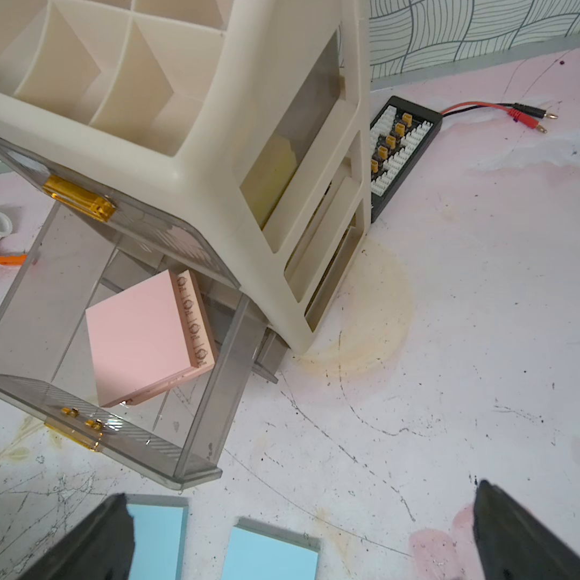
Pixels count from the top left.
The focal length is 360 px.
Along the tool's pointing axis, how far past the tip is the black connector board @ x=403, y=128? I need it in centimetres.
Close to 39 centimetres.

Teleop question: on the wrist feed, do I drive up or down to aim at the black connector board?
Should be up.

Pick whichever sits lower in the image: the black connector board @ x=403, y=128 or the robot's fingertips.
The robot's fingertips are lower in the image.

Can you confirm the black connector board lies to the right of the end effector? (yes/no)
Yes

